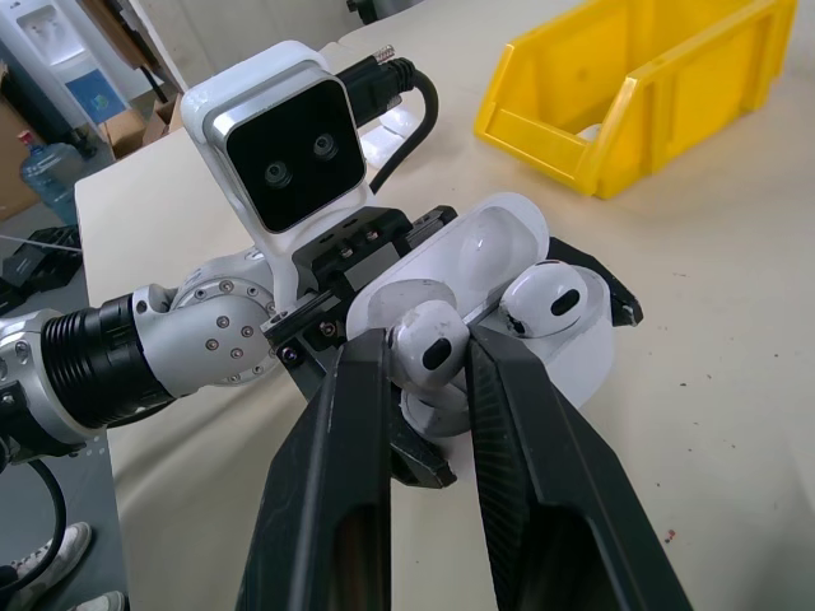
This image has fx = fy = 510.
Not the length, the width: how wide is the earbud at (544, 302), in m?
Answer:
0.019 m
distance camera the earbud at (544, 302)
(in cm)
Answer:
10.8 cm
